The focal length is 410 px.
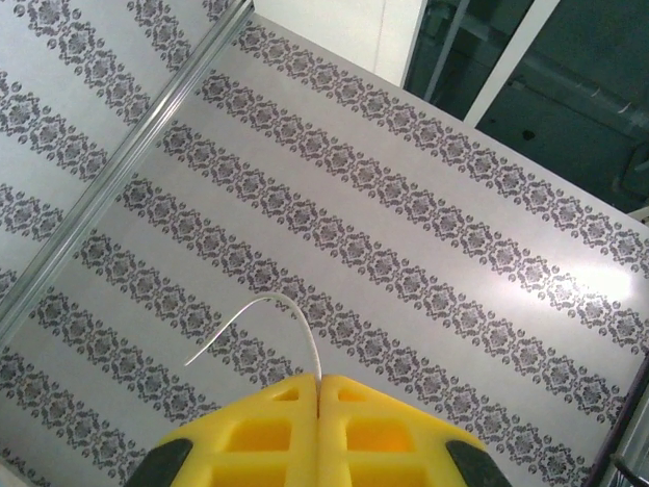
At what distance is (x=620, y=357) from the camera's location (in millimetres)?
718

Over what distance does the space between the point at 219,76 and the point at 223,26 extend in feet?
0.335

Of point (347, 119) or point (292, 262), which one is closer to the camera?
point (292, 262)

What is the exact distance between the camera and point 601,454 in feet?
2.238

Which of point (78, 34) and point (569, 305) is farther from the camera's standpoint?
point (569, 305)

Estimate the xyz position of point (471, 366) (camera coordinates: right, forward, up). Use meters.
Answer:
(0.258, 0.719, -0.216)

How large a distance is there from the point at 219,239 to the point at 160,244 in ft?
0.377

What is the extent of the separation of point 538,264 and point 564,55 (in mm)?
1940

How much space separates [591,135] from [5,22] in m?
3.186

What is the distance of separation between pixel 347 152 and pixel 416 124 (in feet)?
0.479

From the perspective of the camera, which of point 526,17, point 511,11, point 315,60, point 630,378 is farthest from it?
point 511,11

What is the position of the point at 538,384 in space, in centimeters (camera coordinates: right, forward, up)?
(37.1, 71.2, -24.5)

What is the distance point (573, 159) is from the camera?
3051 millimetres

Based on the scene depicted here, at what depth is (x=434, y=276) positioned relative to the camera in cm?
75.1

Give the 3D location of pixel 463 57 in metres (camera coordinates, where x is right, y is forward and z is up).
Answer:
(0.868, 2.573, 1.161)

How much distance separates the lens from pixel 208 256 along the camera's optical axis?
767 mm

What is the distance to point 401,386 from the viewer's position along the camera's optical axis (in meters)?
0.714

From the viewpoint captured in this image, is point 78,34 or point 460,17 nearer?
point 78,34

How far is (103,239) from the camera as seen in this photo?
2.543 ft

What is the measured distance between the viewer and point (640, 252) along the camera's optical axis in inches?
29.65

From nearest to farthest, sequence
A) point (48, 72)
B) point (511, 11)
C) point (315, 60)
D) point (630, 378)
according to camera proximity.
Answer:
point (48, 72), point (630, 378), point (315, 60), point (511, 11)

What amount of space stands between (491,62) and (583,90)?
0.538 m

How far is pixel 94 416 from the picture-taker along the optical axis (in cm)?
71.1
